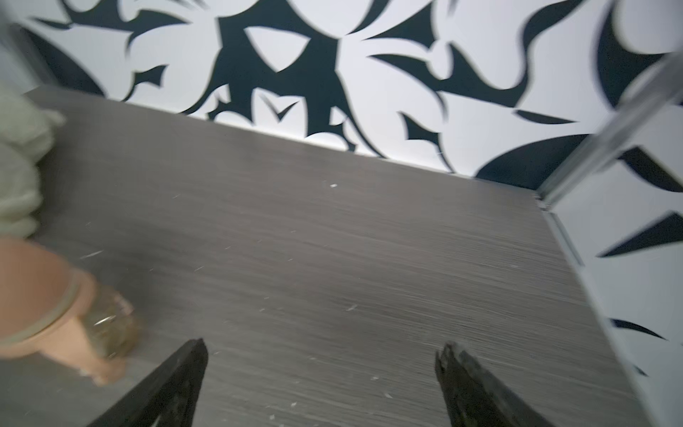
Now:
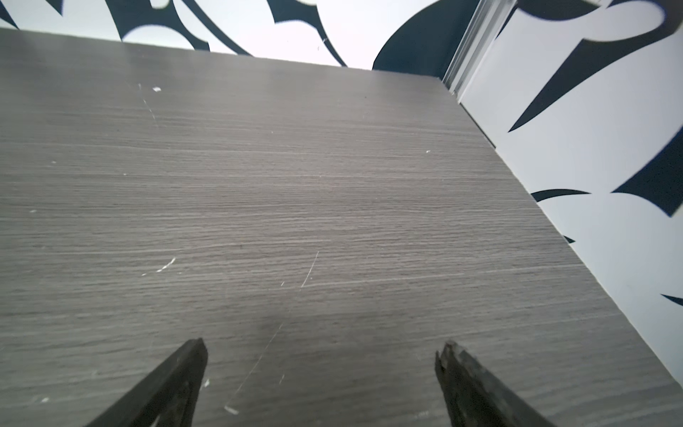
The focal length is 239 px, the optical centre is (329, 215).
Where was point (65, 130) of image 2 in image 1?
[295, 210]
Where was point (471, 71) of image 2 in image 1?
[566, 192]
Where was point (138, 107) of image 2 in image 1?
[326, 197]
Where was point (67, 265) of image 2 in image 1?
[312, 296]
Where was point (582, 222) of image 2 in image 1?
[657, 361]
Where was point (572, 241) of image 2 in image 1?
[643, 374]
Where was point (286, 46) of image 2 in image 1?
[410, 153]
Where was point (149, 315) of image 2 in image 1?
[350, 334]
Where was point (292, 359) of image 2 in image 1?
[418, 382]
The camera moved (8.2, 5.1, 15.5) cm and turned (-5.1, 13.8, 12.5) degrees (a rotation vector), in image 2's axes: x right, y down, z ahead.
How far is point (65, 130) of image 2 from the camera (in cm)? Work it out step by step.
Match in image 1: (295, 210)
Lens distortion: small
With the camera's turn undone = (295, 210) rotated by (5.1, -13.8, -12.5) degrees = (230, 202)
Disparity in x = 230 - 65 = 165 px
Pixels from centre = 230 - 329 = -99 px
Depth = (focal length × move right - pixels from centre × move ahead) / disparity = (239 × 8.2 - (-99) × 15.5) / 165 = (1959.8 - (-1534.5)) / 165 = 3494.3 / 165 = 21.2 cm
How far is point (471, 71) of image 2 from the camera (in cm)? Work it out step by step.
Match in image 1: (566, 192)
Lens distortion: small, but non-square pixels can throw off triangulation
Estimated depth ≈ 40.0 cm
